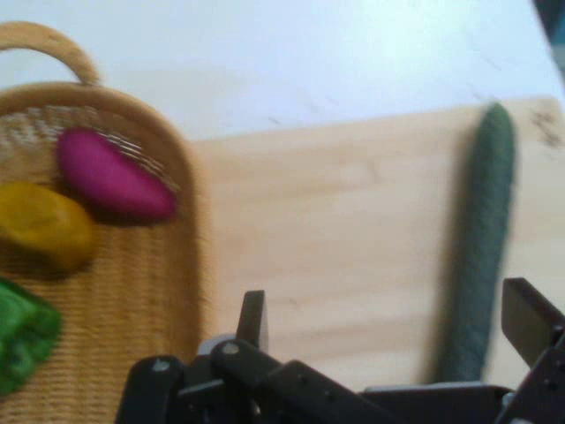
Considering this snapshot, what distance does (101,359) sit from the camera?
1.302 feet

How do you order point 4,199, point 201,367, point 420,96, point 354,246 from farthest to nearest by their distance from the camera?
1. point 420,96
2. point 354,246
3. point 4,199
4. point 201,367

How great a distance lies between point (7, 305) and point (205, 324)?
12.9 centimetres

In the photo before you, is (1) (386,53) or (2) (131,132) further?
(1) (386,53)

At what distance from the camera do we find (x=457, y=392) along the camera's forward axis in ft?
0.358

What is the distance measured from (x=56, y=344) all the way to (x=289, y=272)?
0.181 meters

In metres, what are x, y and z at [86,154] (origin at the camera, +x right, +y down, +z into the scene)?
(-0.154, -0.045, 0.422)

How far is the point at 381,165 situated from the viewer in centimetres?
46.8

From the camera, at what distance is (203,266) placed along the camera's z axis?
37.4cm

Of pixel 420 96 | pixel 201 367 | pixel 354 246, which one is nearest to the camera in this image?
pixel 201 367

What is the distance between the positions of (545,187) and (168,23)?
392mm

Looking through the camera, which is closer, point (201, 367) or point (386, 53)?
point (201, 367)

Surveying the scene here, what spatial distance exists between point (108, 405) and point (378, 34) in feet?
1.360

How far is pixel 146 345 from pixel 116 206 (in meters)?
0.111

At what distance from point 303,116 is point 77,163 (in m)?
0.203

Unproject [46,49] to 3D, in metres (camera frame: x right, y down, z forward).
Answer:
(-0.173, -0.119, 0.395)

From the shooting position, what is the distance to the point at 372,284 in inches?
16.72

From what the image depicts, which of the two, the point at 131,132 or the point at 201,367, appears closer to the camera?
the point at 201,367

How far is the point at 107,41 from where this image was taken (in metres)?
0.541

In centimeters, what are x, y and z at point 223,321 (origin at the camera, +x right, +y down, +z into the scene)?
(-4.6, 8.6, 41.3)

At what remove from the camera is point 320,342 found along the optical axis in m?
0.406

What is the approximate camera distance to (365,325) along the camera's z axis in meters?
0.412

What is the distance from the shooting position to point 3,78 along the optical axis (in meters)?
0.522
